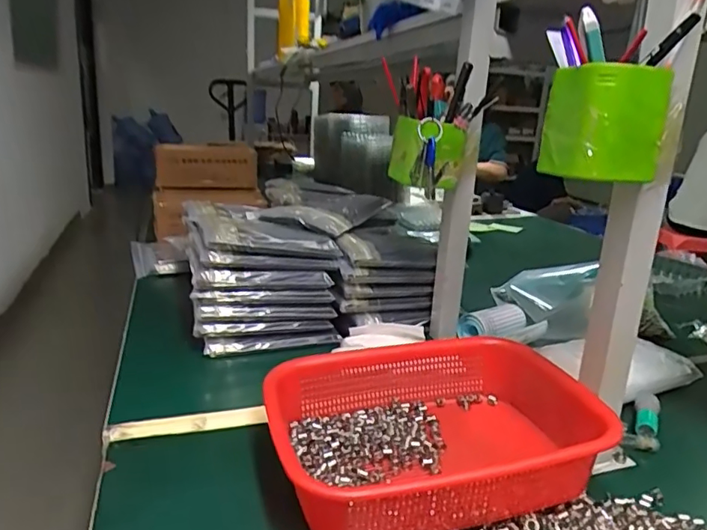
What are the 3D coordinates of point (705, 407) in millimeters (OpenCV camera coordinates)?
(417, 169, 636)

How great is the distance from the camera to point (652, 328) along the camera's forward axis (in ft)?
2.751

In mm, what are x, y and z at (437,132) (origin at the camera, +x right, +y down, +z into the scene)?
(102, -160, 650)

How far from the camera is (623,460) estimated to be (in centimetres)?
53.0

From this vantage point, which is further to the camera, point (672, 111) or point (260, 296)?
point (260, 296)

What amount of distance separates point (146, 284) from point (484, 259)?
0.864 m

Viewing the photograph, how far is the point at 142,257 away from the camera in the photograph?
4.030ft

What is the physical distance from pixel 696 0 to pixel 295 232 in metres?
0.546

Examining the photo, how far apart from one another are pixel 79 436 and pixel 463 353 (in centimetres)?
193.6

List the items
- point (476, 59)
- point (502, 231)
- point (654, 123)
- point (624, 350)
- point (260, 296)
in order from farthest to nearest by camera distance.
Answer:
1. point (502, 231)
2. point (260, 296)
3. point (476, 59)
4. point (624, 350)
5. point (654, 123)

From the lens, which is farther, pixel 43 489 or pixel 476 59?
pixel 43 489

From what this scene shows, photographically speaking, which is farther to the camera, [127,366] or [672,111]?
[127,366]

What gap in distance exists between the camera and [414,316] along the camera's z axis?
31.80 inches

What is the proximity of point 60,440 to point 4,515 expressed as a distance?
34.2 cm

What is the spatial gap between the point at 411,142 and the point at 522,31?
206 millimetres

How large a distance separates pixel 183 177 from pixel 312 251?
963mm

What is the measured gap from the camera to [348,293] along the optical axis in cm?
75.8

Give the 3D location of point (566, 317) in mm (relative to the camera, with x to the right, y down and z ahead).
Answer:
(335, 83, 844)

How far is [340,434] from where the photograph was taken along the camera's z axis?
1.706 ft

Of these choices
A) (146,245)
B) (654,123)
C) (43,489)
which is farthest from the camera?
(43,489)

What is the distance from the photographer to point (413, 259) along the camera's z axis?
0.777 m

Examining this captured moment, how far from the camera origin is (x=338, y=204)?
0.916 meters

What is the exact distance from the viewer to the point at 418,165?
65.0 centimetres
